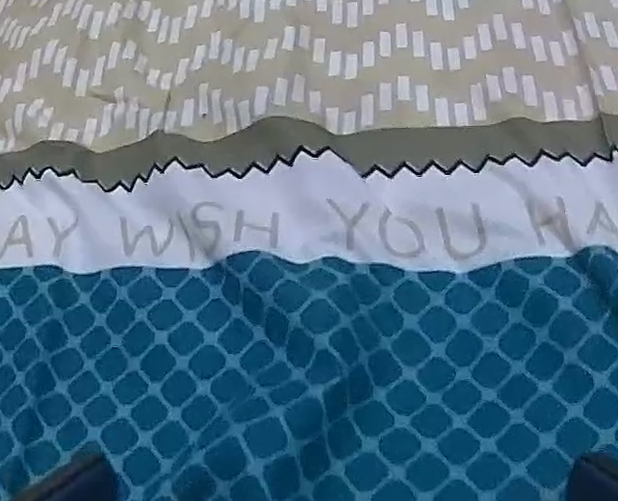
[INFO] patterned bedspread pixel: (333, 38)
